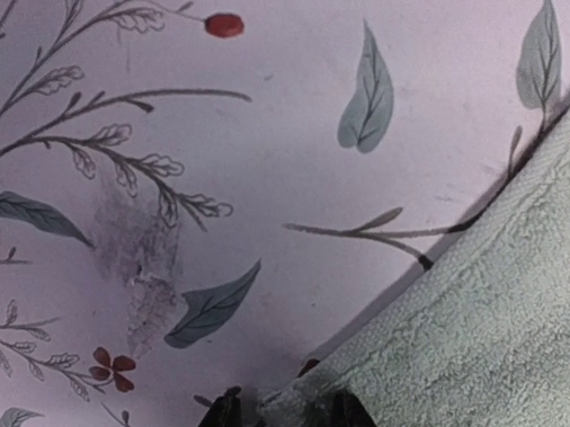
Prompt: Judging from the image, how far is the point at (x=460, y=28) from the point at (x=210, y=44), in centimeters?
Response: 5.4

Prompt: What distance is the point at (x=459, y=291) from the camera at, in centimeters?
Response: 8.2

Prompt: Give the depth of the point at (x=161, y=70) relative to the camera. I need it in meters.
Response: 0.074

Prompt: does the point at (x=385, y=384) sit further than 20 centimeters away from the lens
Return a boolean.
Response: false

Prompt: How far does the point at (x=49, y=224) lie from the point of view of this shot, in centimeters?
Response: 8.2

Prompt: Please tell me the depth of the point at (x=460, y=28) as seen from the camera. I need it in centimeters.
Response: 7.1

